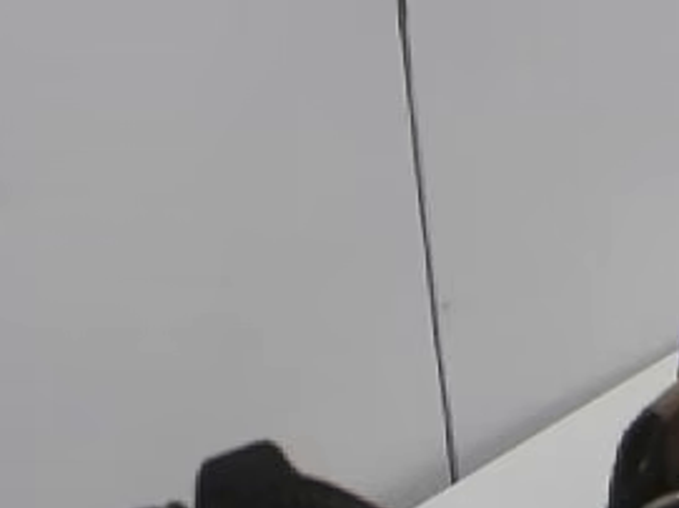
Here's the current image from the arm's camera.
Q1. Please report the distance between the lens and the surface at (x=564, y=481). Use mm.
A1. 657 mm

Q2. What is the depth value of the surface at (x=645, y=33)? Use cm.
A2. 68.8 cm

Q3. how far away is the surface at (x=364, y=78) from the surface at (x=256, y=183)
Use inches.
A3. 2.9 in

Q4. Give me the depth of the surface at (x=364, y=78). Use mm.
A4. 566 mm

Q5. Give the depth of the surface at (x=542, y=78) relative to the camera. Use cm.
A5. 64.5 cm

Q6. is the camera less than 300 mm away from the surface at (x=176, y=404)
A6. nope

